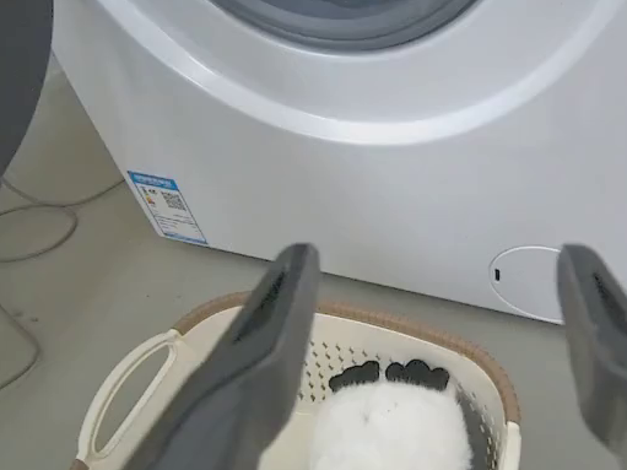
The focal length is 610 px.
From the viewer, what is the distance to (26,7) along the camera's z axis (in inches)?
19.93

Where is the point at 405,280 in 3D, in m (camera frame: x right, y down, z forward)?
(0.099, 0.048, 0.646)

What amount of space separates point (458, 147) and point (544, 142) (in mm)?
72

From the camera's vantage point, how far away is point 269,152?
23.53 inches

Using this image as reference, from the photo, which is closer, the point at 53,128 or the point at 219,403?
the point at 219,403

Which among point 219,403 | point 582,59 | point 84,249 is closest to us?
point 219,403

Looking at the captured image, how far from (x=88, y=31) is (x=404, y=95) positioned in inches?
12.02

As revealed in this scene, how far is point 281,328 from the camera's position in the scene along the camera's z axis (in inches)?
3.63

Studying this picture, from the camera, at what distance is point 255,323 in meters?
0.10

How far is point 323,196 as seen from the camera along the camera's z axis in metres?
0.61

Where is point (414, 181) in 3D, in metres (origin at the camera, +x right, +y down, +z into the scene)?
(0.090, -0.049, 0.533)

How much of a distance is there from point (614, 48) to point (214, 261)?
0.57 metres

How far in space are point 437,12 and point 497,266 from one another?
9.90 inches

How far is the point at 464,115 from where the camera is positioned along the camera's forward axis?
18.41 inches

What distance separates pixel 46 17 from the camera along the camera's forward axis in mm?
518

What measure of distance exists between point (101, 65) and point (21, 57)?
0.11 metres

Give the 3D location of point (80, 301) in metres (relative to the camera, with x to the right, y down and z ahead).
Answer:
(-0.286, 0.082, 0.818)

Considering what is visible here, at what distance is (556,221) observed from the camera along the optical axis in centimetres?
48.6

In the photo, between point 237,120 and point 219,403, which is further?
point 237,120

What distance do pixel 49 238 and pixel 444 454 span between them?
0.70 m

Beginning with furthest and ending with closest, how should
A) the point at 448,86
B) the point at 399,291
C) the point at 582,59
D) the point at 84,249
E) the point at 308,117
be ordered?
the point at 84,249 → the point at 399,291 → the point at 308,117 → the point at 448,86 → the point at 582,59

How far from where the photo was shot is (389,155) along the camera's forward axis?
1.717ft

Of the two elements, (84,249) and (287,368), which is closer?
(287,368)
